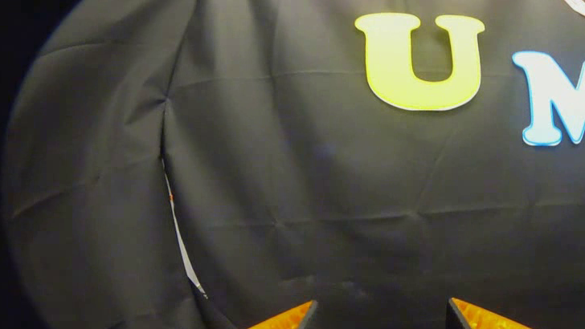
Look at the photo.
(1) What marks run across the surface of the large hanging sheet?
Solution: Creases and fold lines
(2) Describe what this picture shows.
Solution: A wrinkled black sheet with a narrow gap on the left carries a yellow letter U and part of a light blue letter, with two orange gripper tips at the bottom edge.
(3) Depth to the surface at (169, 164), please. Report lengths in m. Number only.
Solution: 0.598
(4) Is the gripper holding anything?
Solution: No, nothing can be seen between its two tips.
(5) Distance of the surface at (236, 191) relative to the booth wall cloth seen at (349, 218) in m? Number only.
Solution: 0.272
